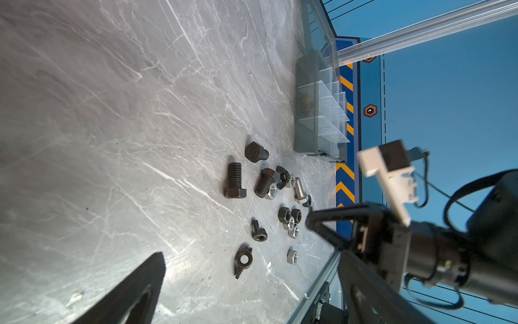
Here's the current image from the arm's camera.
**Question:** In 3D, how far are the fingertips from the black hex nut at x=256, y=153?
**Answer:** 6.3 inches

